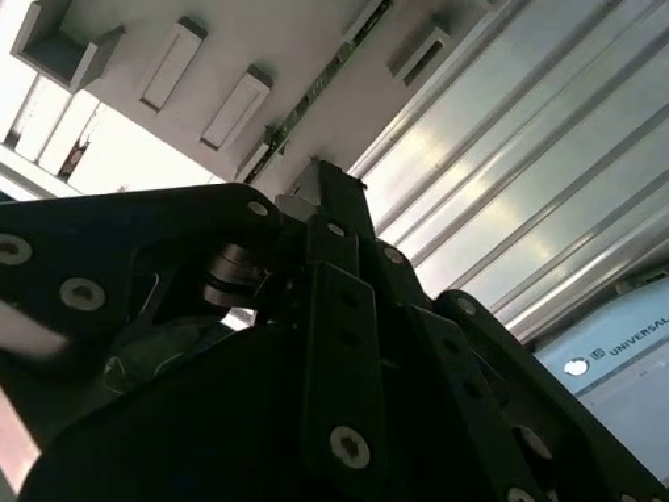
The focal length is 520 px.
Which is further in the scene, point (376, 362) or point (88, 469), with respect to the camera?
point (376, 362)

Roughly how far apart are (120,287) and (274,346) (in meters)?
0.027

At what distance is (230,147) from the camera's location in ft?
1.074

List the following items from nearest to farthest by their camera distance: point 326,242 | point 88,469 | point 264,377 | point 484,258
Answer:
point 88,469 < point 264,377 < point 326,242 < point 484,258

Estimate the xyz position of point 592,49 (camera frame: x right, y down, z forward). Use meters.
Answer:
(0.150, -0.118, 0.306)

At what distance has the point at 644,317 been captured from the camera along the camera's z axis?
379 mm

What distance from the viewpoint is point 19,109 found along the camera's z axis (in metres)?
0.322

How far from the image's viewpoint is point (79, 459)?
0.185 feet

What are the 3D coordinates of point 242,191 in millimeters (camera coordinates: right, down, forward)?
(-21, -14, 119)

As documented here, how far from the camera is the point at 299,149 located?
0.331 meters

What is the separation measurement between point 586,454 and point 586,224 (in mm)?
312

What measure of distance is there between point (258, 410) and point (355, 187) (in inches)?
3.88

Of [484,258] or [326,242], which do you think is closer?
[326,242]

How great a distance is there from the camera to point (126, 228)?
0.090m

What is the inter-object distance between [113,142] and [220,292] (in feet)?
0.883

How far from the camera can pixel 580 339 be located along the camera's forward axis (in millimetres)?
391

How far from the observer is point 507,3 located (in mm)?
290

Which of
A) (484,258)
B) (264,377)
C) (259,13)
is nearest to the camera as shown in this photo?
(264,377)

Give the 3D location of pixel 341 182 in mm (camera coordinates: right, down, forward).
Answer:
(2, -21, 160)

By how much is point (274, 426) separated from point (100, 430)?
0.076 feet

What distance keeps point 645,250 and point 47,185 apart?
42.9 cm

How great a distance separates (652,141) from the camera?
339 mm
